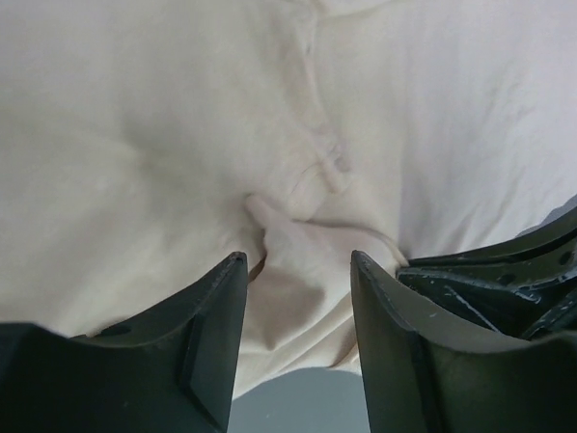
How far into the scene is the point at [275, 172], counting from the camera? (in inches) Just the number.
7.4
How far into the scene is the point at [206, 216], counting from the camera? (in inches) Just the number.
6.8
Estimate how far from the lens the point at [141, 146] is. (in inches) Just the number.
6.0
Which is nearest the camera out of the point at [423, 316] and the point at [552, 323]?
point at [423, 316]
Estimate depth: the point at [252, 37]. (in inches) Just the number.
6.6
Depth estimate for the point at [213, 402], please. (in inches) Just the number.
3.7
